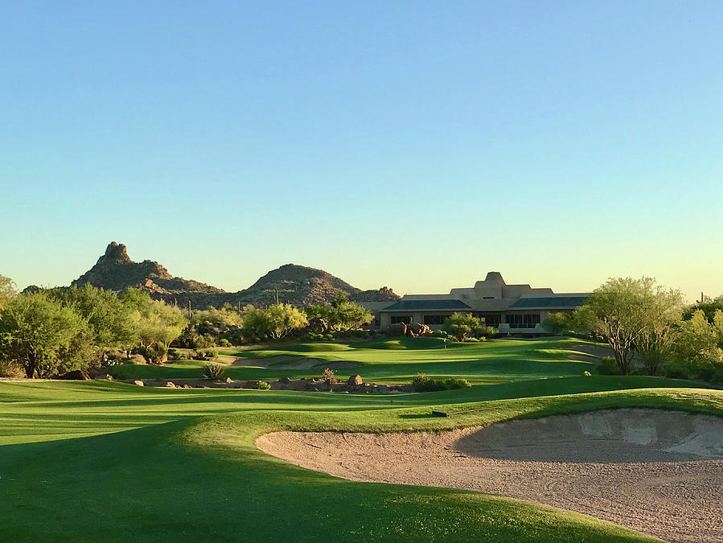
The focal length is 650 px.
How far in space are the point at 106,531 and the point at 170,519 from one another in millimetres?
740

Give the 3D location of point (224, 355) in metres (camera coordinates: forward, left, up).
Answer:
(62.16, 13.15, -8.05)

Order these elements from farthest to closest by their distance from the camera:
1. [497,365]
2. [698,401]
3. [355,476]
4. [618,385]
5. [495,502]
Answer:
[497,365] → [618,385] → [698,401] → [355,476] → [495,502]

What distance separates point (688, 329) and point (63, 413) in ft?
103

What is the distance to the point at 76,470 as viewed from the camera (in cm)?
1146

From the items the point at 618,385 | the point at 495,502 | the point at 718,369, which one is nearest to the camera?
the point at 495,502

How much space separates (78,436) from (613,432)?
14.5 metres

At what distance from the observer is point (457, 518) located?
24.6 ft

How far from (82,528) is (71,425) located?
39.6 feet

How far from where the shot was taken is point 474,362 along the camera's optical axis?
4871cm

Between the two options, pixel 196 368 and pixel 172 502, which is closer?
pixel 172 502

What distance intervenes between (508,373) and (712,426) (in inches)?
1049

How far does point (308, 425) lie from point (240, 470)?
5680 mm

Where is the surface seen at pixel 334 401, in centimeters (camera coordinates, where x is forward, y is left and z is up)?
(2623, 111, -526)

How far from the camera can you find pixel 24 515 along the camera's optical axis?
27.4 ft

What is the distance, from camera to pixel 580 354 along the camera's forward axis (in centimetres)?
5830

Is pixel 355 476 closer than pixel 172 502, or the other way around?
pixel 172 502

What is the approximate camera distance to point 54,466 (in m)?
11.8

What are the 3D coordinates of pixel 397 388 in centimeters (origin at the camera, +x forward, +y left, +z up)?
(3469, -194, -631)

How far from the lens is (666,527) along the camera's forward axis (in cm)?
925

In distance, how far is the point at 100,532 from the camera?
7533 mm

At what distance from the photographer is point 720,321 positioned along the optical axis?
35924 millimetres
